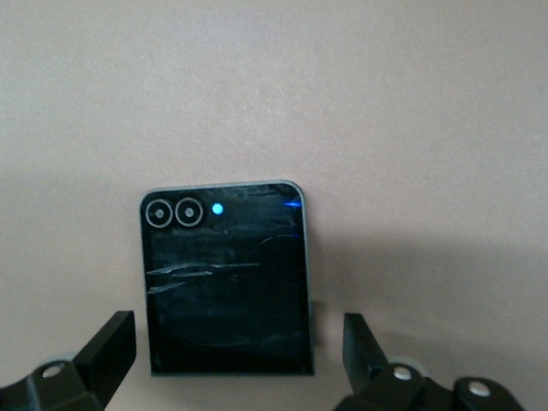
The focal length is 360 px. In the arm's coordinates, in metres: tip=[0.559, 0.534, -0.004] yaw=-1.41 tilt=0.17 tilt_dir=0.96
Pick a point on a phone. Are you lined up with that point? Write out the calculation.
Phone: at (225, 284)
Where the gripper would land: (242, 321)
Gap right in the picture ≈ -0.005 m
Gap up in the picture ≈ 0.020 m
Picture right, in the arm's axes = (cos(yaw), sin(yaw)) = (cos(-1.41), sin(-1.41)) = (0.160, -0.987)
Picture up, in the arm's axes = (-sin(yaw), cos(yaw)) = (0.987, 0.160)
Move = gap right × picture right + gap up × picture up = -0.005 × (0.160, -0.987) + 0.020 × (0.987, 0.160) = (0.019, 0.008) m
New position = tip + move = (0.559, 0.534) + (0.019, 0.008) = (0.578, 0.542) m
Length of the move = √(0.019² + 0.008²) = 0.021 m
Lined up (within 0.02 m)? 0.021 ≥ 0.02, so no
